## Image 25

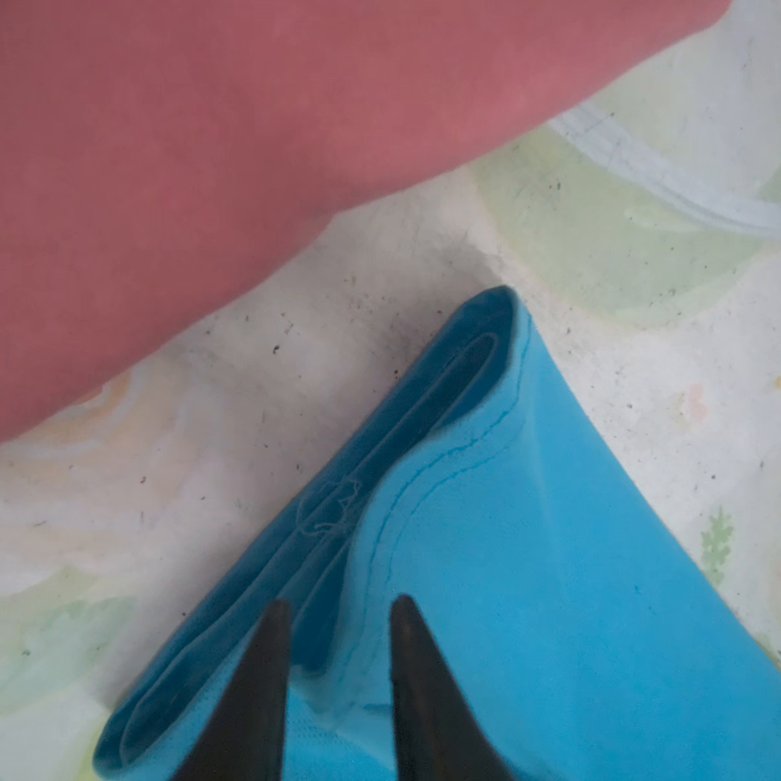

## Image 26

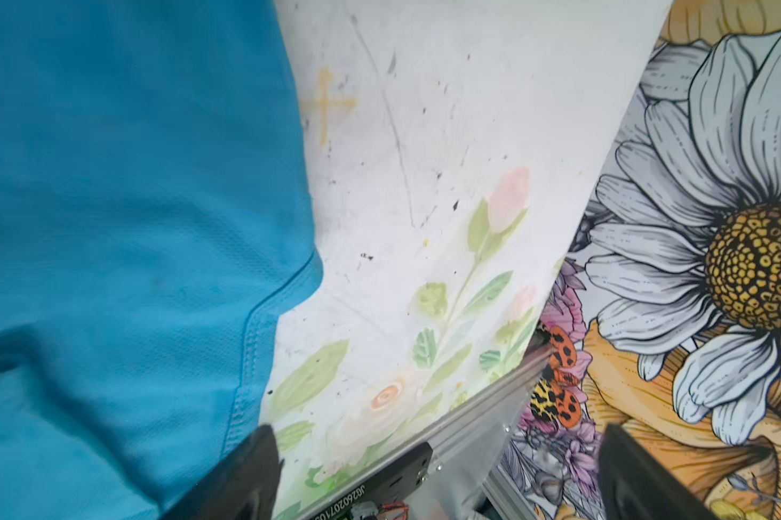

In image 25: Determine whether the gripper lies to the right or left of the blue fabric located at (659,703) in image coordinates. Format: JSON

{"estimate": "left"}

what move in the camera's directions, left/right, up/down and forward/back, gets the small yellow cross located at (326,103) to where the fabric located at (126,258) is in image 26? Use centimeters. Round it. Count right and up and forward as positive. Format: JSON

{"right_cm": -6, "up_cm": -5, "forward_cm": -2}

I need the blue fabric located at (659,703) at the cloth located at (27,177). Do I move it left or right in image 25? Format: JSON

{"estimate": "left"}

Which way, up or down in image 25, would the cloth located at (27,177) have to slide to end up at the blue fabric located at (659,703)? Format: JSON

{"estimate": "down"}

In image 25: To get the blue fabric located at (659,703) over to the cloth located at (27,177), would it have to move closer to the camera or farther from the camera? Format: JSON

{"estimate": "closer"}

